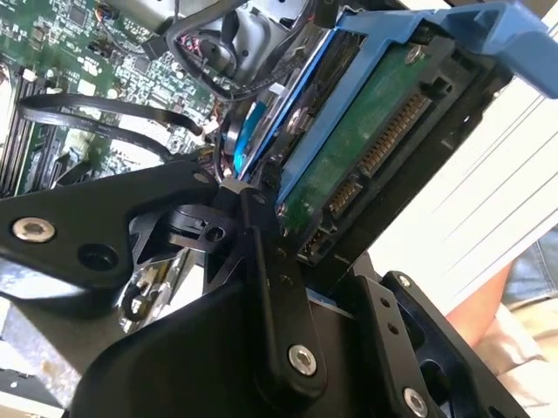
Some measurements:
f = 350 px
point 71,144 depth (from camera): 33.3 cm
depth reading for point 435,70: 8.2 cm
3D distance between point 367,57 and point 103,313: 10.4 cm
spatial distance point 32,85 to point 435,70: 33.6 cm
